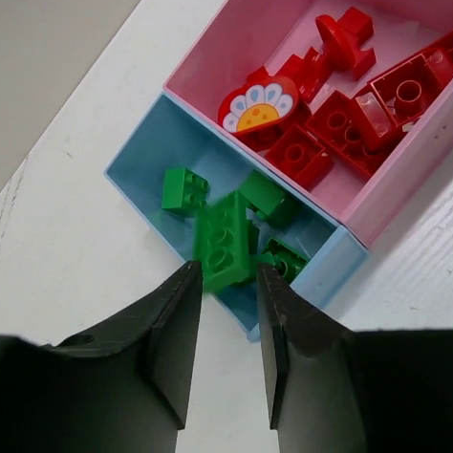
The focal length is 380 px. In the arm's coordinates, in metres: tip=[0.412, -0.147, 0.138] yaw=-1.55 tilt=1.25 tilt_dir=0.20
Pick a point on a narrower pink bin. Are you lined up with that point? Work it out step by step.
Narrower pink bin: at (258, 30)
Spot straight below the gripper: (317, 302)
Gap right in the image ≈ -0.017 m
Gap up in the image ≈ 0.199 m
Image right, in the arm's axes = (cos(yaw), sin(yaw)) = (cos(-1.55), sin(-1.55)) = (0.021, -1.000)
Image up, in the arm's axes = (-sin(yaw), cos(yaw)) = (1.000, 0.021)
Move = gap right · image right + gap up · image up = -0.017 · (0.021, -1.000) + 0.199 · (1.000, 0.021) = (0.199, 0.021) m
New position = tip + move = (0.412, -0.147) + (0.199, 0.021) = (0.611, -0.126) m
Length of the move = √(0.199² + 0.021²) = 0.200 m
Lined up (within 0.02 m)? 0.200 ≥ 0.02, so no
